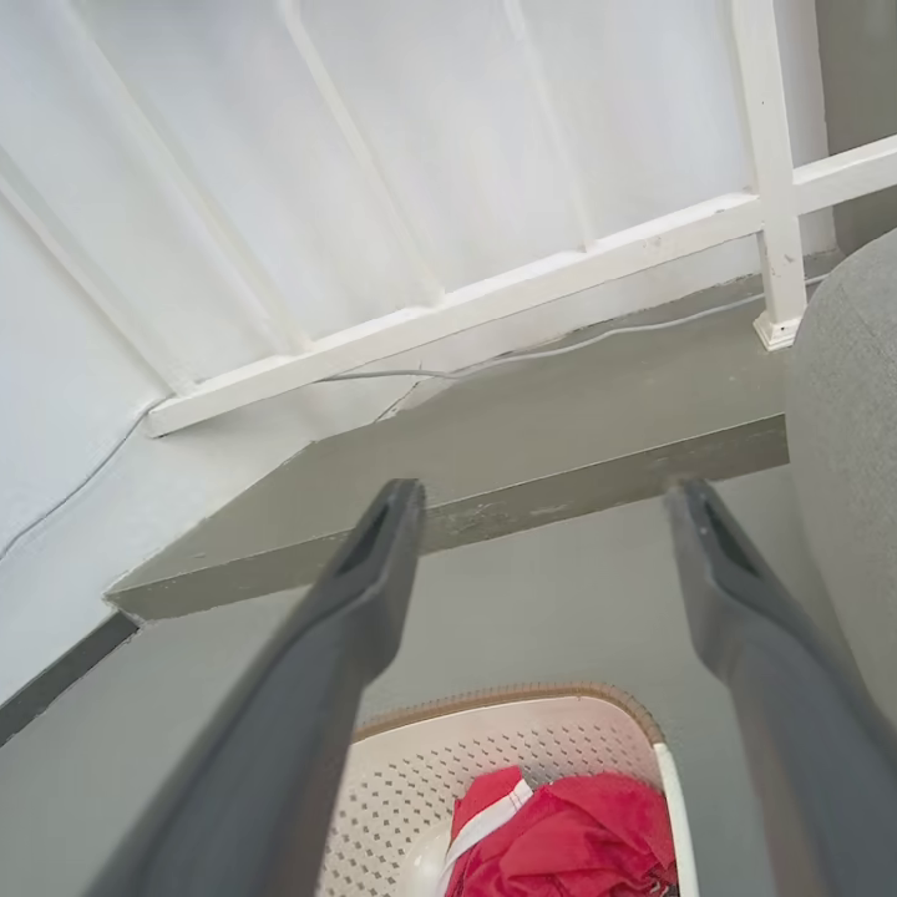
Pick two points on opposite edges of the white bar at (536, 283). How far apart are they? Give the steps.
Actual size ~ 80.3 cm
Endpoints: (150, 415), (762, 206)
Apparent size = sqrt((762 - 150)**2 + (415 - 206)**2) = 647 px
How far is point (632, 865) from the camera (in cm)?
38.7
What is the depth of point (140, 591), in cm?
85.7
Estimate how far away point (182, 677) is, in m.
0.786
